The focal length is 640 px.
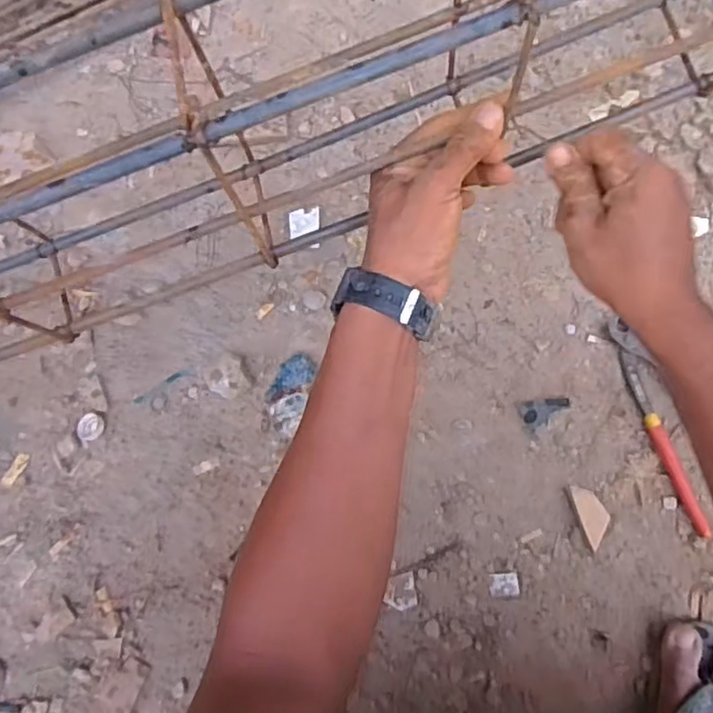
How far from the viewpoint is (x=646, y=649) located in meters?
0.595

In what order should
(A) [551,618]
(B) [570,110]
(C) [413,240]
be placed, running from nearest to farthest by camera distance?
(C) [413,240]
(A) [551,618]
(B) [570,110]

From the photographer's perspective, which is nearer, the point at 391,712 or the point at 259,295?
the point at 391,712

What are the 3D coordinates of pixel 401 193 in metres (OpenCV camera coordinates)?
(0.027, -0.099, 0.394)

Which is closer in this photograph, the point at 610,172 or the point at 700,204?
the point at 610,172

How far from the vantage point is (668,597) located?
60.1cm

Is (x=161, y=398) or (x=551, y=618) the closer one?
(x=551, y=618)

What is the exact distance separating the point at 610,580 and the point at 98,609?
1.700ft

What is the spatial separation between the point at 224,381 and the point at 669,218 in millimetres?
450

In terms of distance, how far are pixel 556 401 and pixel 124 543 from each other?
0.475 m

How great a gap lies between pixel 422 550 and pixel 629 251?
373 millimetres

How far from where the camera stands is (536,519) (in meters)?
0.636

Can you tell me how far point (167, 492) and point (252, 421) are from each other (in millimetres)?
117

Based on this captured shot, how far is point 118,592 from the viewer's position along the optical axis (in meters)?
0.670

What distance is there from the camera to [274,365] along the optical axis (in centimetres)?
69.7

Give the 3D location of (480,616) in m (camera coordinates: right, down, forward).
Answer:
(0.120, 0.254, 0.621)

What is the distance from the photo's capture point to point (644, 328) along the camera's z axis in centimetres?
39.4

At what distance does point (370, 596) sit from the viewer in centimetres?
38.4

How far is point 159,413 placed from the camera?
70.2 centimetres

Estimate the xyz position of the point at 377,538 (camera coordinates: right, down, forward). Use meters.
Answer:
(0.013, 0.111, 0.389)

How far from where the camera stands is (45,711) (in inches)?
25.48

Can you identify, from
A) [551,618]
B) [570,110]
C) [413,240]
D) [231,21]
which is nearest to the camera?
[413,240]

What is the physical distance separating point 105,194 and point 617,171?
566 mm
